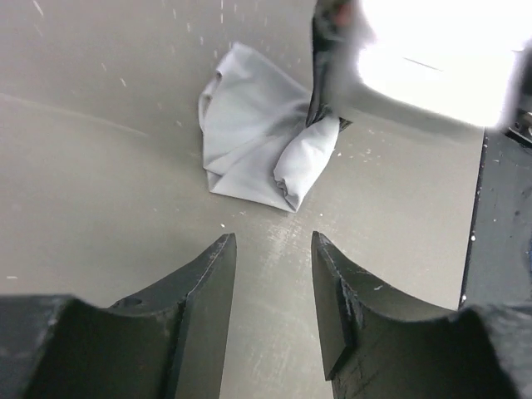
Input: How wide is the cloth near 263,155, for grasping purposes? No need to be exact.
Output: 10 cm wide.
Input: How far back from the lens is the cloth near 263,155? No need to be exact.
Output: I'd say 24 cm.
